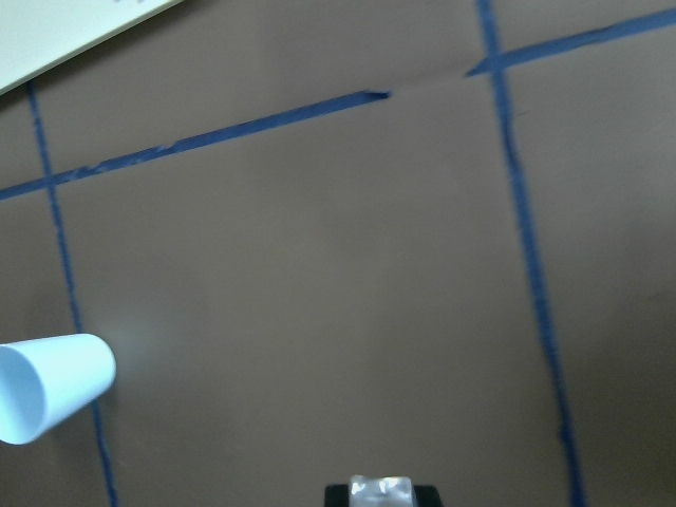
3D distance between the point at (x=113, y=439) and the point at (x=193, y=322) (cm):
14.3
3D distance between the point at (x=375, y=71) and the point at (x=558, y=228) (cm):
16.8
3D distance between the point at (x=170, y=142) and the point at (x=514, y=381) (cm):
32.5
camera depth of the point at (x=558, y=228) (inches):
12.7
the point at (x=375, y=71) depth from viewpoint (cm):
35.2
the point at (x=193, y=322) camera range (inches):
16.1
